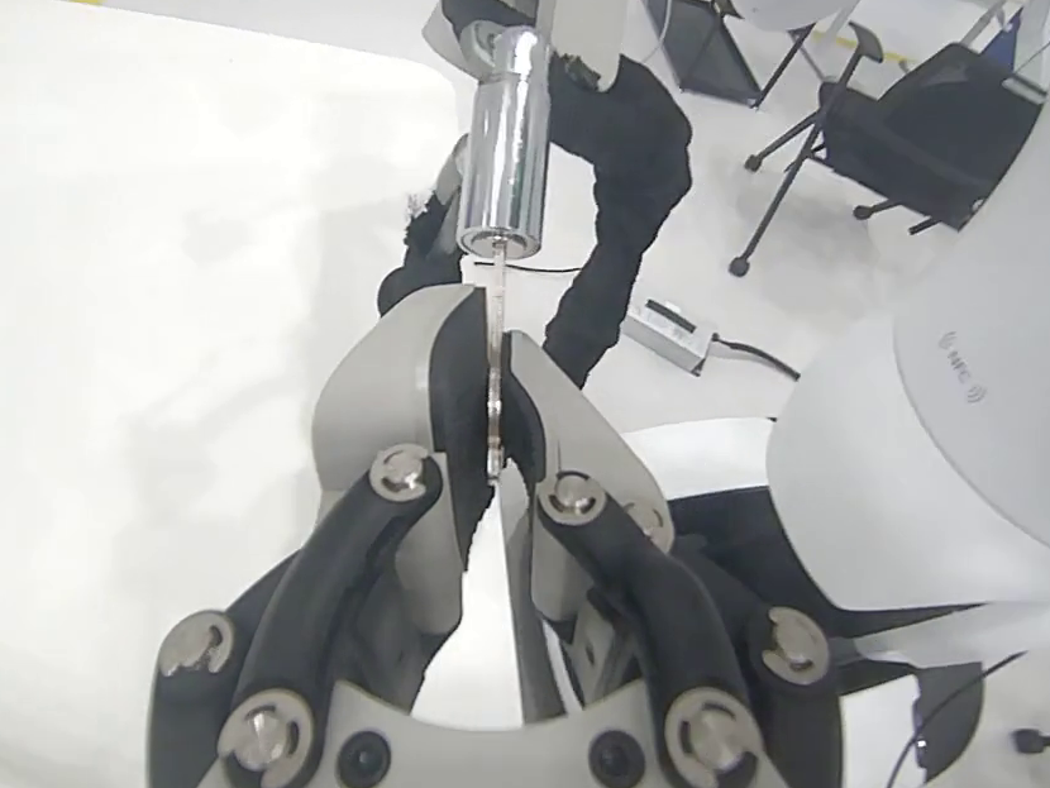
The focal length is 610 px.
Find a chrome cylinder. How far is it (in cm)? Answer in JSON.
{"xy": [505, 178], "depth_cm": 12.4}
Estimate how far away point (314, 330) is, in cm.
42.8
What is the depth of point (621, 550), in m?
0.079
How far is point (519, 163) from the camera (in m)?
0.125
